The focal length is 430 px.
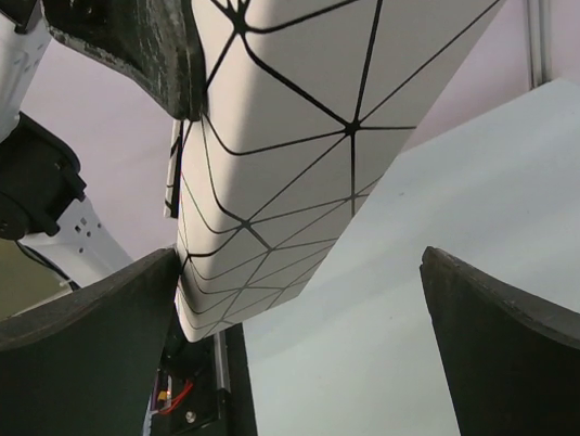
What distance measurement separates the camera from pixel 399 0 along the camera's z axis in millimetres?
66

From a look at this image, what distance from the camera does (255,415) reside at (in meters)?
0.557

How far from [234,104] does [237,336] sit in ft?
2.040

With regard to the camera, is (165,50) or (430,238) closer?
(165,50)

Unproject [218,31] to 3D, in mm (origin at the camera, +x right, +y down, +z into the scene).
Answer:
(-12, -31, 69)

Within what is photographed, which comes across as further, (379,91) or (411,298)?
(411,298)

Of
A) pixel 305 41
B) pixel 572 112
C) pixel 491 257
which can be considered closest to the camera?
pixel 305 41

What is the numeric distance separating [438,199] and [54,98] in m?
0.633

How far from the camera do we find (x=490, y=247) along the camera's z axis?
58.2 cm

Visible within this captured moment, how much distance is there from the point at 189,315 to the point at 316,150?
0.088m

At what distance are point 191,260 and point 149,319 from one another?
20mm

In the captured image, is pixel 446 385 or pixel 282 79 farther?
pixel 446 385

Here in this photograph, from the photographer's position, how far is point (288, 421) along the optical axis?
533 millimetres

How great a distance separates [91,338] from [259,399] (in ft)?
1.720

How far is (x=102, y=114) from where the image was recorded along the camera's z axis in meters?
0.702

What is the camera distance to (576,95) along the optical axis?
712 mm

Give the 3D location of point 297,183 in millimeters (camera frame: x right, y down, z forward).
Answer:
(2, -8, 99)

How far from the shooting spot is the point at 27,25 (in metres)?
0.232

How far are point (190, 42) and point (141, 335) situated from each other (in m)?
0.080

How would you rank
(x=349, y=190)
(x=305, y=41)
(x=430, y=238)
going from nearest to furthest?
1. (x=305, y=41)
2. (x=349, y=190)
3. (x=430, y=238)

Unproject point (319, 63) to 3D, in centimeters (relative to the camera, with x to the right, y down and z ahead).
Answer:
(0.5, -2.6, 7.1)

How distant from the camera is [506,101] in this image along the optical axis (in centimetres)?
83.9

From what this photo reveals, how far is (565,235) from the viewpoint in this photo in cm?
54.7
